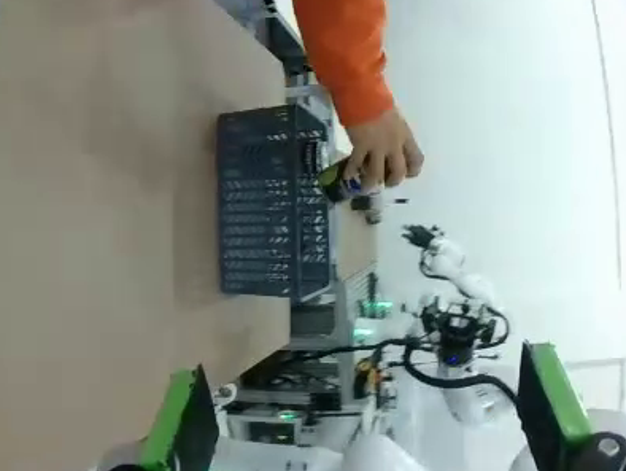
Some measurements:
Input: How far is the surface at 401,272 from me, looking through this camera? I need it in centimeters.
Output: 420.1
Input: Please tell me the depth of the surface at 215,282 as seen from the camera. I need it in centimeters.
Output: 85.2
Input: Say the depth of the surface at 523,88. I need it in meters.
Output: 4.093
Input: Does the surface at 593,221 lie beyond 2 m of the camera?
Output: yes
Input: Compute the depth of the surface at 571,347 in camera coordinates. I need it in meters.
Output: 4.004
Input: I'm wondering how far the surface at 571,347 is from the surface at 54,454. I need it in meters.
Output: 4.208
